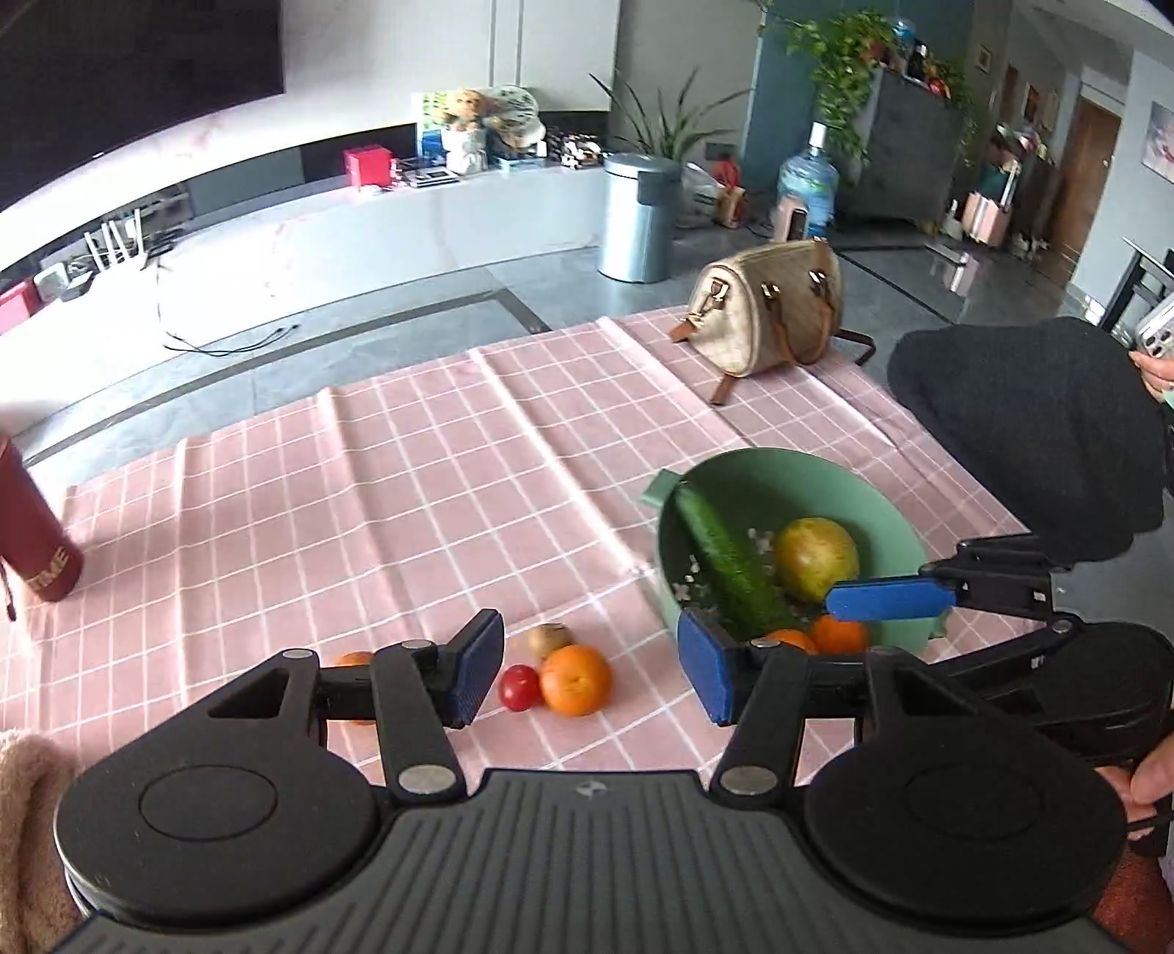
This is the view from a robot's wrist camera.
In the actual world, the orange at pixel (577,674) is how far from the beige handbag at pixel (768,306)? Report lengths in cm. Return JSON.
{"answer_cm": 43.0}

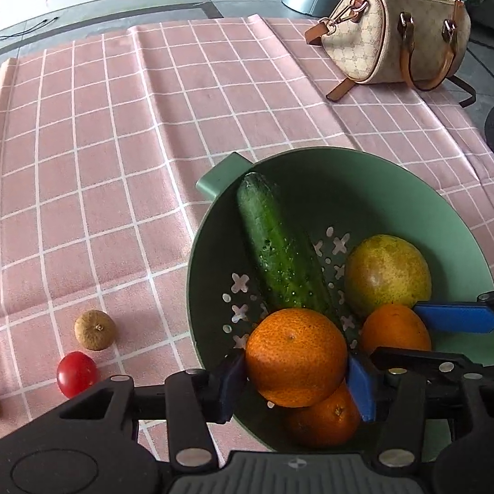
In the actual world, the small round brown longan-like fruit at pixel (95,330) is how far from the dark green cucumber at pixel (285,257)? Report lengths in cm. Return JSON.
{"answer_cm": 12.1}

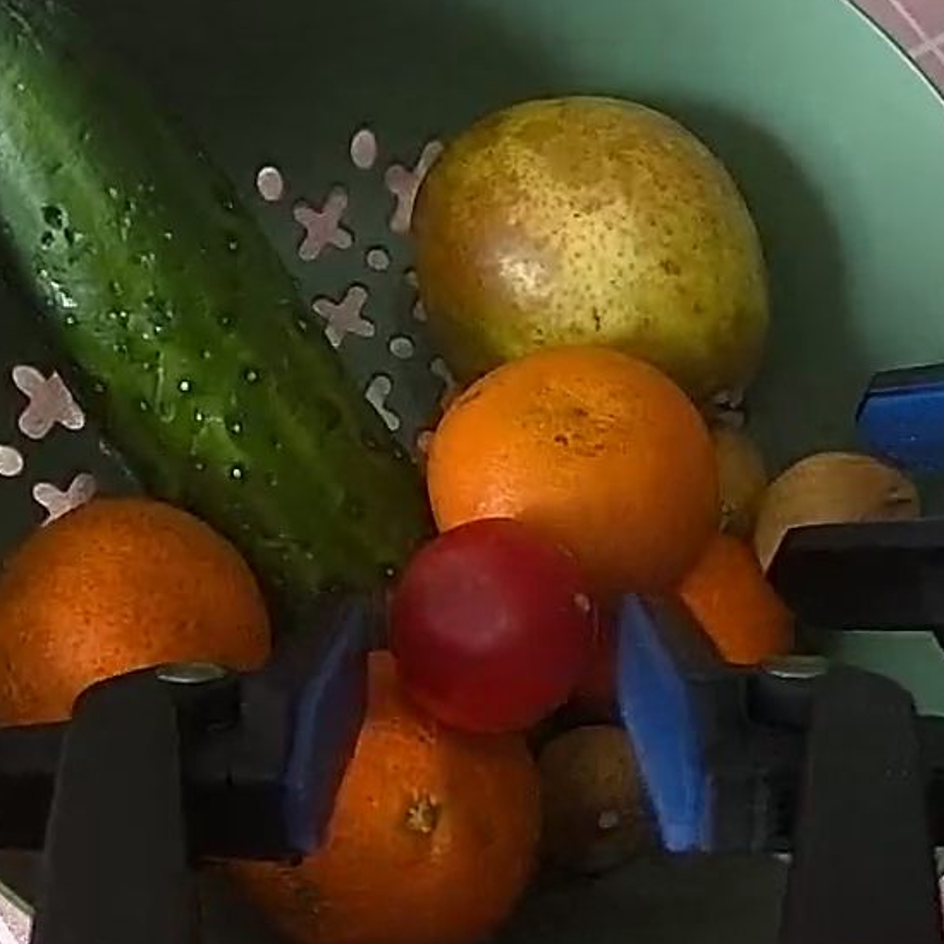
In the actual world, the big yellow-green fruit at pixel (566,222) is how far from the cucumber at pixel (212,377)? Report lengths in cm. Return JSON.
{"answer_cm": 6.4}

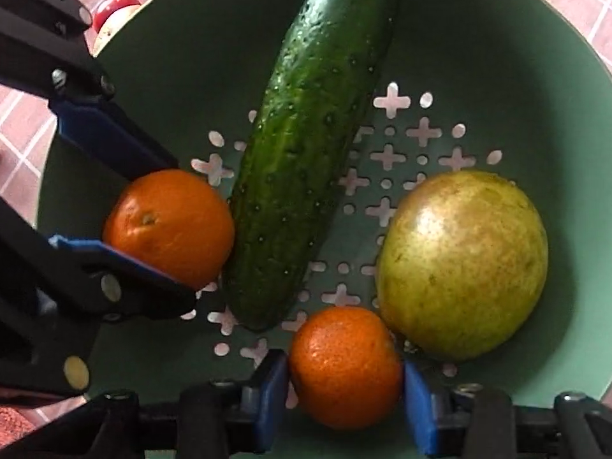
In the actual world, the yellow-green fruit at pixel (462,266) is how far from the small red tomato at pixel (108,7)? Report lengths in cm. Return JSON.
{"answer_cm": 22.8}

